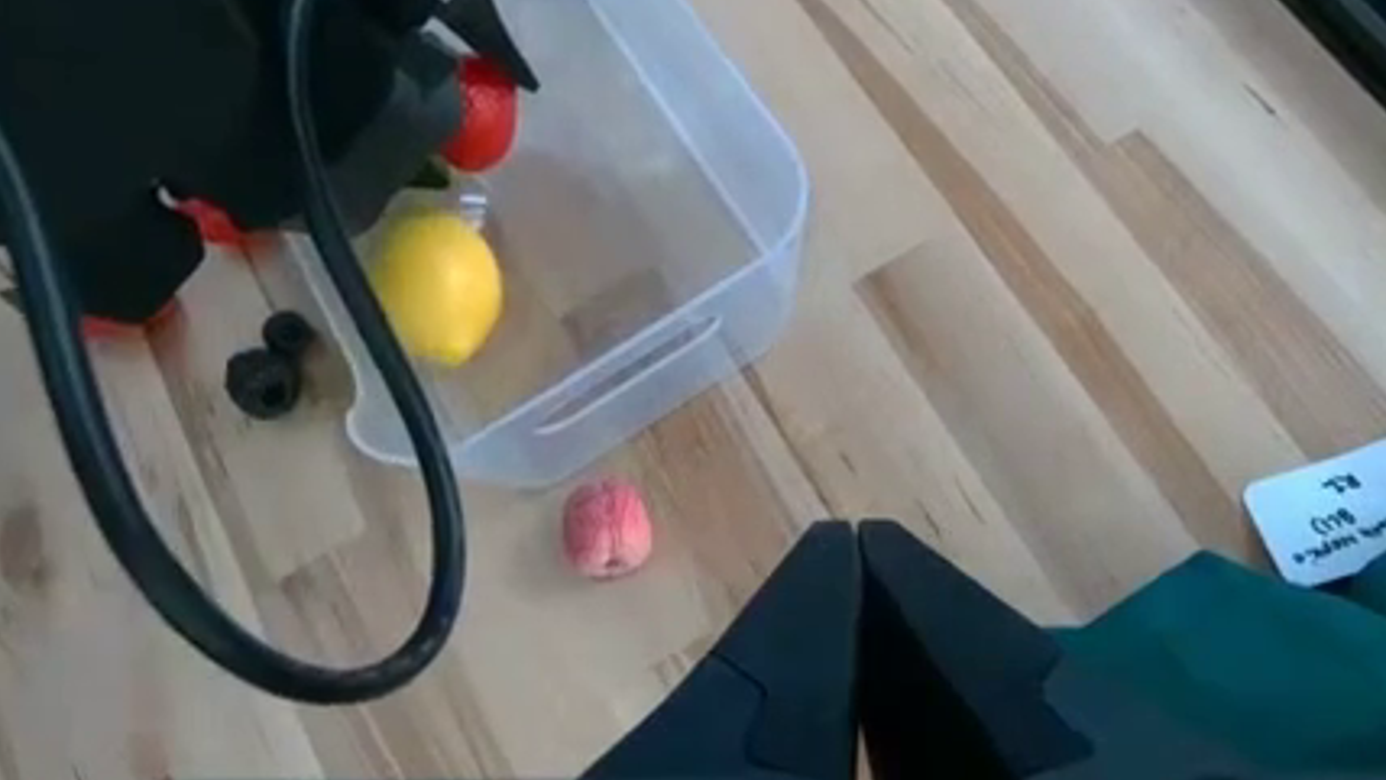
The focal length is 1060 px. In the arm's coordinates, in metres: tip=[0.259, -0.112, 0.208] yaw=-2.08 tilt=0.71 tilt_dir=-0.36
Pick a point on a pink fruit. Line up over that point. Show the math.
Pink fruit: at (610, 529)
Spot straight below the gripper: (884, 697)
Gap right in the image ~ -0.084 m
Gap up in the image ~ 0.049 m
Image right, in the arm's axes = (cos(yaw), sin(yaw)) = (cos(-2.08), sin(-2.08)) = (-0.487, -0.873)
Image up, in the arm's axes = (-sin(yaw), cos(yaw)) = (0.873, -0.487)
Move = gap right * image right + gap up * image up = -0.084 * (-0.487, -0.873) + 0.049 * (0.873, -0.487) = (0.084, 0.049) m
Target = tip + move = (0.259, -0.112) + (0.084, 0.049) = (0.343, -0.063) m
Length of the move = sqrt(0.084**2 + 0.049**2) = 0.097 m
Lined up before the move (within 0.02 m)? 0.097 >= 0.02, so no
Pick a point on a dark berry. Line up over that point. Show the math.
Dark berry: at (289, 373)
Spot straight below the gripper: (884, 697)
Gap right in the image ~ -0.201 m
Gap up in the image ~ 0.106 m
Image right, in the arm's axes = (cos(yaw), sin(yaw)) = (cos(-2.08), sin(-2.08)) = (-0.487, -0.873)
Image up, in the arm's axes = (-sin(yaw), cos(yaw)) = (0.873, -0.487)
Move = gap right * image right + gap up * image up = -0.201 * (-0.487, -0.873) + 0.106 * (0.873, -0.487) = (0.190, 0.124) m
Target = tip + move = (0.259, -0.112) + (0.190, 0.124) = (0.449, 0.012) m
Length of the move = sqrt(0.190**2 + 0.124**2) = 0.227 m
Lined up before the move (within 0.02 m)? 0.227 >= 0.02, so no
